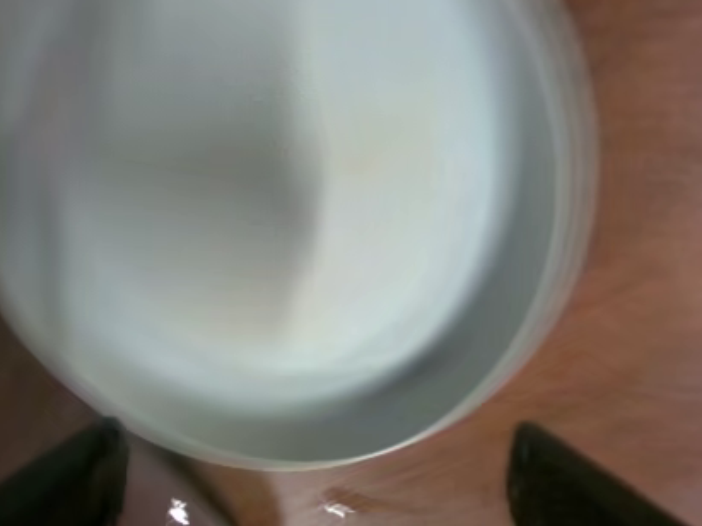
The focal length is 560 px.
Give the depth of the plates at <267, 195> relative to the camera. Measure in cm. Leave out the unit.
18.5

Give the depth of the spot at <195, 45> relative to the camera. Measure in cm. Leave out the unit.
17.2

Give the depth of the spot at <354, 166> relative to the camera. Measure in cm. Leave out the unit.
17.5

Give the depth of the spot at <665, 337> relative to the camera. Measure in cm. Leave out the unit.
17.4

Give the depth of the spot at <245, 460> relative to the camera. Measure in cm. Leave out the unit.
20.3

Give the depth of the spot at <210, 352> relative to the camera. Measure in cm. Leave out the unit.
21.1

